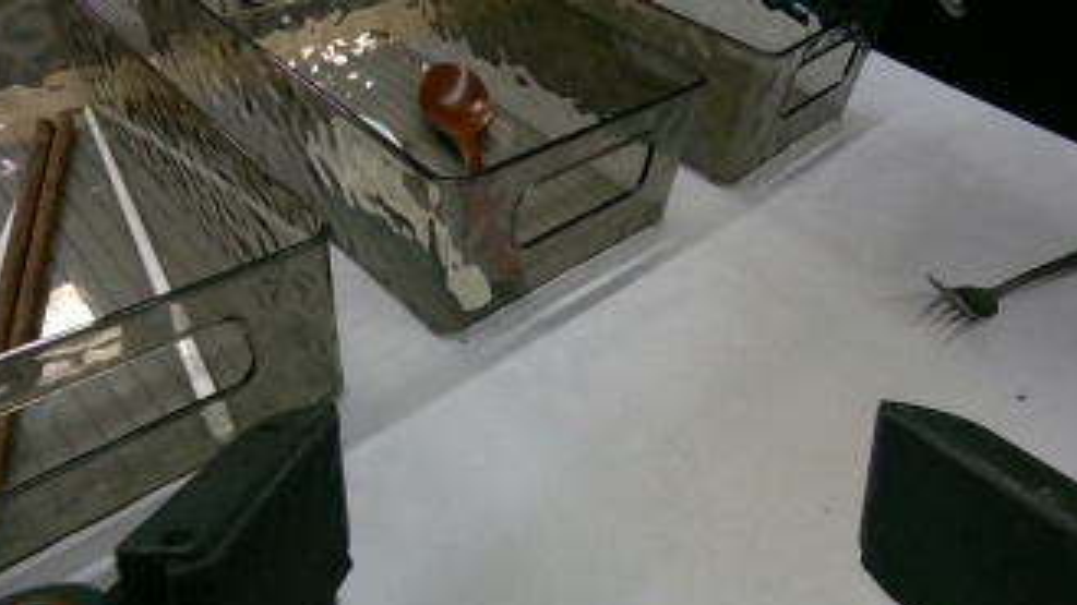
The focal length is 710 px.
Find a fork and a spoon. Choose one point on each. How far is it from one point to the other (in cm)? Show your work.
Fork: pixel (970, 299), depth ≈ 35.7 cm
Spoon: pixel (456, 103), depth ≈ 38.2 cm
Offset in the image plane ≈ 28.4 cm
Depth offset = 38.2 - 35.7 = 2.5 cm
Straight-line distance = sqrt(offset in the image plane^2 + depth offset^2) = sqrt(28.4^2 + 2.5^2) = 28.5 cm
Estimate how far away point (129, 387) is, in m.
0.260
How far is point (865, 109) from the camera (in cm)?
48.6
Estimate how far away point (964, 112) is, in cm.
50.2
